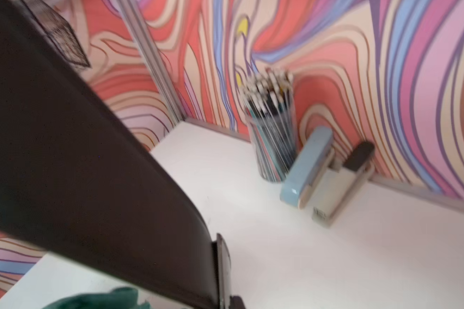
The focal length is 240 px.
(1) I'd like the distance from the camera to the pencil cup. Measure in centimeters.
Solution: 40.2
(2) From the camera, how far is the blue stapler? Measure in centimeters.
Solution: 42.4
(3) Tell me the actual length of the blue stapler. Measure in centimeters.
Solution: 15.1
